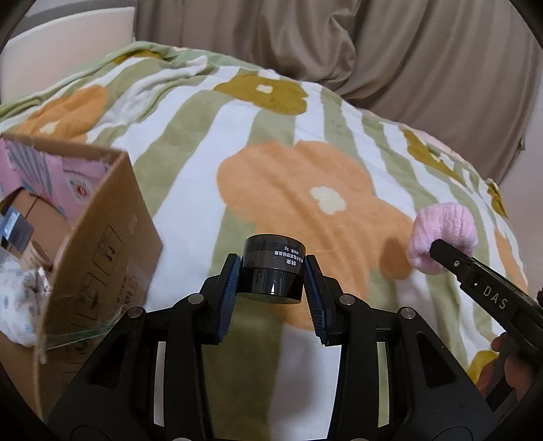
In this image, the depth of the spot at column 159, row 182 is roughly 215 mm.
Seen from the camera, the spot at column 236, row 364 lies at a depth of 125 mm.
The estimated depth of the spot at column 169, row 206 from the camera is 196 mm.
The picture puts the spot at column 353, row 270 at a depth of 194 mm.
